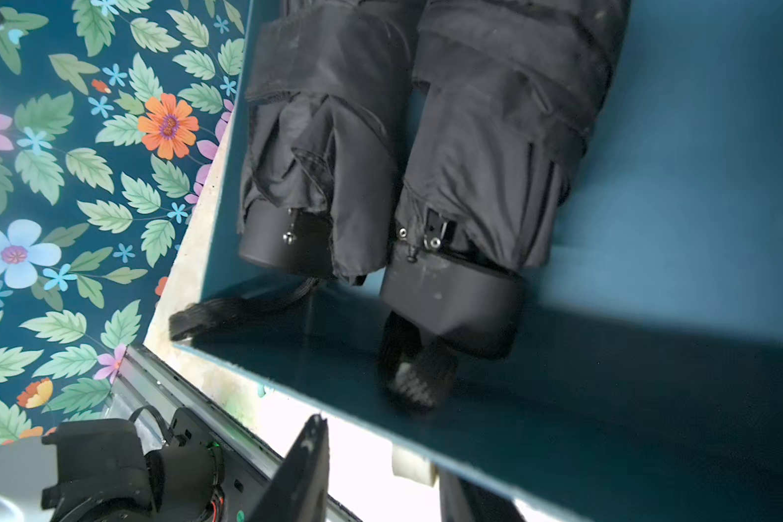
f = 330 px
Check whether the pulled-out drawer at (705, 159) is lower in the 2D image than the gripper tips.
no
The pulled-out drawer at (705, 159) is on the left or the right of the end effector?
right
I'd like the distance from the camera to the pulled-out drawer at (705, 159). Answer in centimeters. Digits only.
8
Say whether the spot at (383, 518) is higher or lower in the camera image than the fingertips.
lower
